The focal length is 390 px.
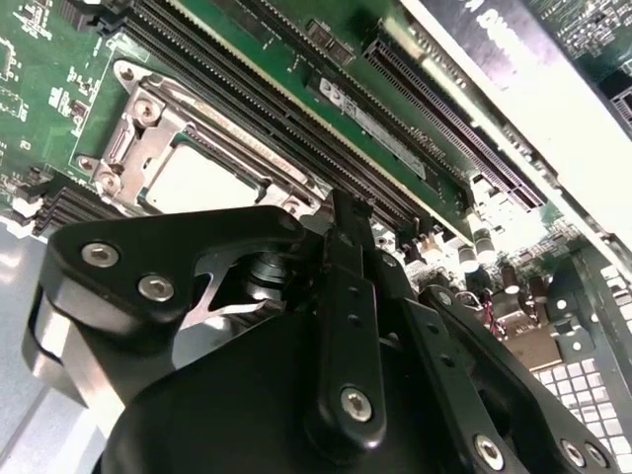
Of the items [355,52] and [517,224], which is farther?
[517,224]

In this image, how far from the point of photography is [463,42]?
0.184 feet

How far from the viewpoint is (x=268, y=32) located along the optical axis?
0.113 metres

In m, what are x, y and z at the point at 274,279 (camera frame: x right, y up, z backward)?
(-0.012, -0.013, -0.112)

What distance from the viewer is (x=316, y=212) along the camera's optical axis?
169 millimetres

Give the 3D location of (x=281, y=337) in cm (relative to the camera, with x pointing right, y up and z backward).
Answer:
(-0.7, -2.1, -8.0)

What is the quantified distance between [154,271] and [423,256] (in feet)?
0.382

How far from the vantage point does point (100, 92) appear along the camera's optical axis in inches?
5.89

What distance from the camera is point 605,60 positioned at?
0.116 m

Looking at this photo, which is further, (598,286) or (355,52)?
(598,286)

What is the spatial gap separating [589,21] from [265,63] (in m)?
0.093

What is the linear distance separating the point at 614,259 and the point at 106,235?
103 millimetres

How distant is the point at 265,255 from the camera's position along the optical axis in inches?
4.18

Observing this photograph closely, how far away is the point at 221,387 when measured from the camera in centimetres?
6.4

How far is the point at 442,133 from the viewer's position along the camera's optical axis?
0.143 metres

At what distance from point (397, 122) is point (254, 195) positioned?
0.065 m

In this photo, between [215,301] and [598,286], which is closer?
[215,301]

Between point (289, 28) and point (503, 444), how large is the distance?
0.123 m

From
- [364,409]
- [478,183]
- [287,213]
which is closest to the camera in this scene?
[364,409]

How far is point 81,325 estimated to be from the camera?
0.224 ft

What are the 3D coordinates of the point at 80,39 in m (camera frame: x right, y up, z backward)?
(-0.082, 0.069, -0.136)

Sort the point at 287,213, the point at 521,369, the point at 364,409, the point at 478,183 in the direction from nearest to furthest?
the point at 364,409 → the point at 521,369 → the point at 287,213 → the point at 478,183
